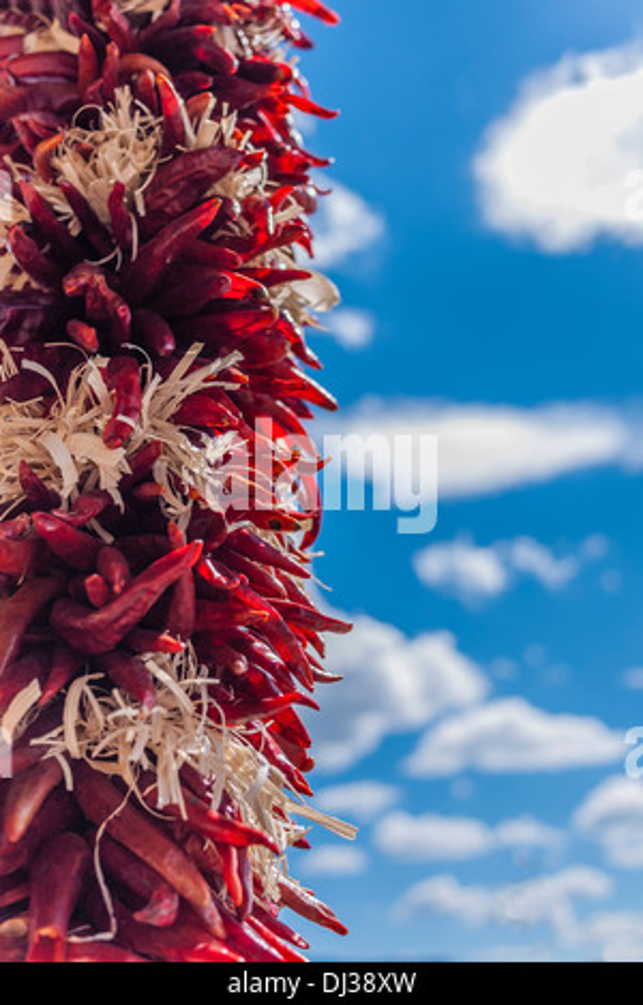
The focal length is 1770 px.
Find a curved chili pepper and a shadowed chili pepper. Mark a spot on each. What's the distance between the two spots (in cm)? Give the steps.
Curved chili pepper: at (121, 607), depth ≈ 67.3 cm
Shadowed chili pepper: at (144, 841), depth ≈ 66.1 cm
Offset across the image ≈ 8.7 cm
Depth offset = 67.3 - 66.1 = 1.2 cm
Total distance = √(offset across the image² + depth offset²) = √(8.7² + 1.2²) = 8.8 cm
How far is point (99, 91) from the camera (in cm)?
76.8
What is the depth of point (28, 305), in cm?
74.0
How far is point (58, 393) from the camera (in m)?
0.720
